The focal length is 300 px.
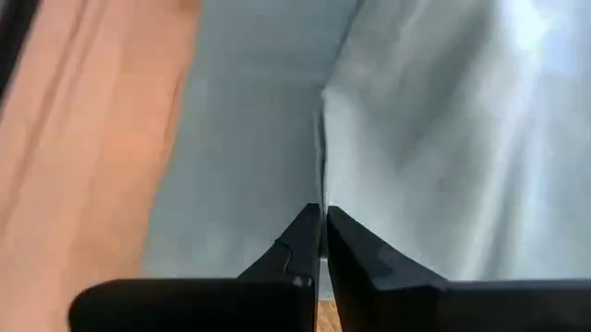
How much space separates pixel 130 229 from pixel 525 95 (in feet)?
0.720

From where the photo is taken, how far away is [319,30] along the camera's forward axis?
0.183 metres

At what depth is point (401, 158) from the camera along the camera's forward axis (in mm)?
155

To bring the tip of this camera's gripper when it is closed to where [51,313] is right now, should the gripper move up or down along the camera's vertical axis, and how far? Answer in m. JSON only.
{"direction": "down", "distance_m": 0.047}

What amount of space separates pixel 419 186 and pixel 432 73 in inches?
2.50

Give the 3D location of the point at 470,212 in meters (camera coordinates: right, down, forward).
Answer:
(0.087, 0.023, 0.147)

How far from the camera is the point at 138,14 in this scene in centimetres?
18.6

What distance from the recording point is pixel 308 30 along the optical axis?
0.600 ft

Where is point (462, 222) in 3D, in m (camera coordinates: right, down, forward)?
(0.083, 0.028, 0.147)

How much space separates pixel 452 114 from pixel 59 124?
0.690 feet

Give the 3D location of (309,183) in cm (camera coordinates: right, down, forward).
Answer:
(0.7, 0.8, 15.5)

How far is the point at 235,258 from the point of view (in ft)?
0.468

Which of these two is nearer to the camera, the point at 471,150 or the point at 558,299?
the point at 558,299

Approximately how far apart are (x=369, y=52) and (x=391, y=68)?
1.6cm

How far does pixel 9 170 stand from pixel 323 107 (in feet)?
0.539

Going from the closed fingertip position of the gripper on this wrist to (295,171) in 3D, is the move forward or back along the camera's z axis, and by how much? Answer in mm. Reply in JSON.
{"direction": "forward", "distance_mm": 48}

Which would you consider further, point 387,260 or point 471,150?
point 471,150

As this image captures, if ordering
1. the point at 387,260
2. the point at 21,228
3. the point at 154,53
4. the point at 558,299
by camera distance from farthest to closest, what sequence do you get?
the point at 154,53
the point at 21,228
the point at 387,260
the point at 558,299

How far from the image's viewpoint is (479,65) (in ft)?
0.520

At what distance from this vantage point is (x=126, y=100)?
16.6 centimetres

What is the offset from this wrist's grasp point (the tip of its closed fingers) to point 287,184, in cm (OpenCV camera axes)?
(-1.5, -0.9, 4.6)

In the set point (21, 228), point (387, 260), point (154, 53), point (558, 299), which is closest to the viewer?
point (558, 299)

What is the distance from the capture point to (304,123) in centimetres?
16.5

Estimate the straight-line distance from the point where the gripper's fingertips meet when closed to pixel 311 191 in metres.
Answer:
0.045

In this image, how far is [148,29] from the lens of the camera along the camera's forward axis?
0.183m

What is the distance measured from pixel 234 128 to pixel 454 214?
0.123m

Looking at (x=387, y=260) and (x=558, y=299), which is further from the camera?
(x=387, y=260)
